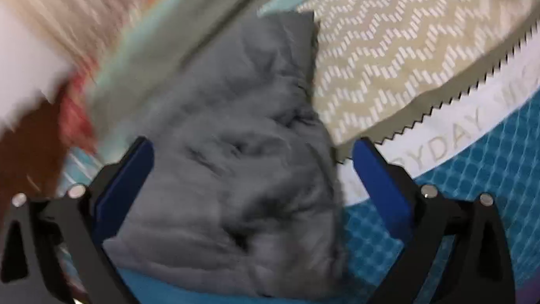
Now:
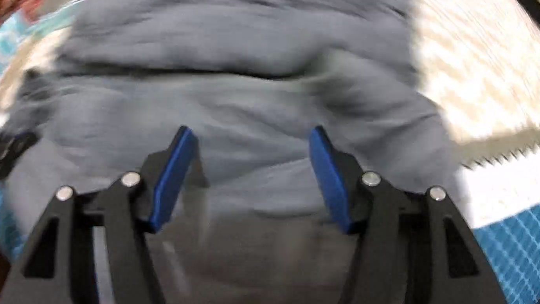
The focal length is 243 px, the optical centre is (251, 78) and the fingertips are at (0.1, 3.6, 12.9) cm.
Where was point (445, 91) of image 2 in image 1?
[340, 103]
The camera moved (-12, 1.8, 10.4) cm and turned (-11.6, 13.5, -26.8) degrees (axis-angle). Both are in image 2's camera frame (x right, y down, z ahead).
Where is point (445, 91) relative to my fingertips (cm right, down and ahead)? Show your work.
Match in image 1: (340, 103)
Lens distortion: too large to triangulate
Depth by eye ≈ 14.4 cm
Right of the camera ≈ 15.1 cm
Down from the camera ≈ 1.0 cm
From the fingertips = (right, down, depth) − fingertips = (15.1, 1.0, 14.4) − (0.1, 3.6, 12.9) = (15.0, -2.6, 1.5) cm
Is that point where the fingertips would close? no
